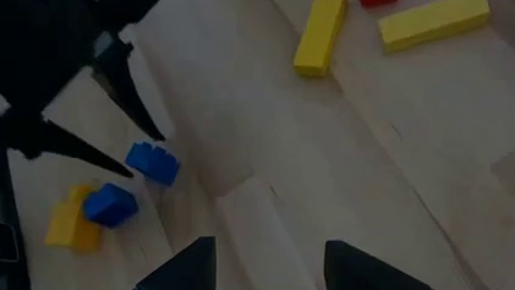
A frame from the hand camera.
Q1. The small blue plastic brick at (x=109, y=204) — how wide is it in reality? Tell me briefly.
A1. About 3.8 centimetres across.

Q2. i need the depth for the small blue plastic brick at (x=109, y=204)
Tell me briefly.
A2. 32.8 centimetres.

